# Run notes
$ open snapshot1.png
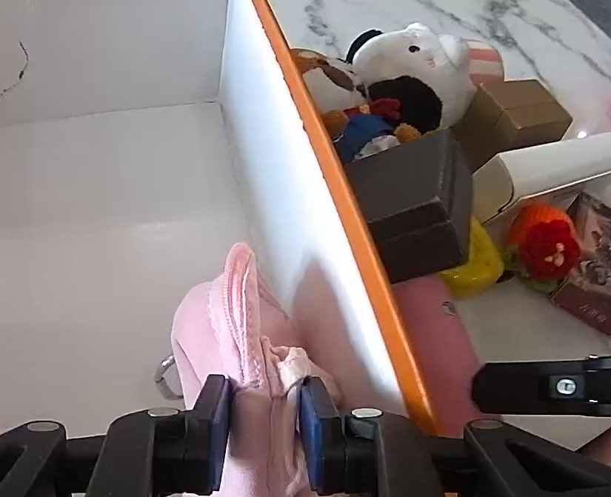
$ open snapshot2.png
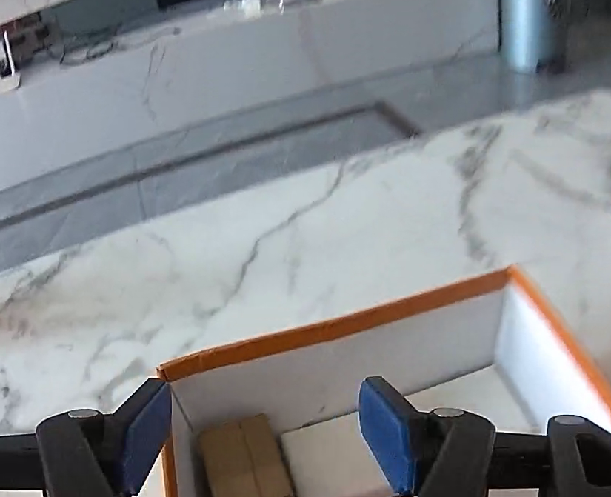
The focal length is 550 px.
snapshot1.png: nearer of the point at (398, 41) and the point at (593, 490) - The point at (593, 490).
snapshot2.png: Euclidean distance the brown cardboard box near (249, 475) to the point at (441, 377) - 5.4 inches.
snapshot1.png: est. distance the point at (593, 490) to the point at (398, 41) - 12.9 inches.
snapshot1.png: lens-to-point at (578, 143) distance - 13.5 inches.
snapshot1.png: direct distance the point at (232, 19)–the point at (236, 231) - 4.9 inches.
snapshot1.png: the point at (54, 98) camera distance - 12.8 inches.
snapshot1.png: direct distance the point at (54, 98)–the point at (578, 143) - 13.8 inches.
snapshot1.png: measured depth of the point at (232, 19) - 12.0 inches.
